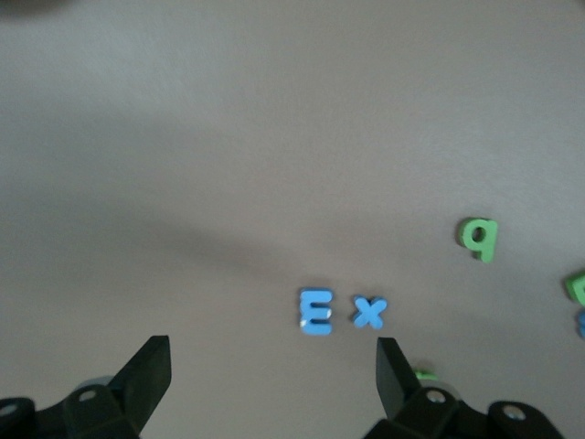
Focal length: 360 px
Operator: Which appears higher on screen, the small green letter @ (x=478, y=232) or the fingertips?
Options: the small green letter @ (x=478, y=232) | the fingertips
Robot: the small green letter @ (x=478, y=232)
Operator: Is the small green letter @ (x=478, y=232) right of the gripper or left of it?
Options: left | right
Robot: right
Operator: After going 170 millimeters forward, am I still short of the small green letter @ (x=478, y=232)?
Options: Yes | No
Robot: No
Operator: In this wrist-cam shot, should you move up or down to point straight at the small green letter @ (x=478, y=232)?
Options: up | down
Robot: up
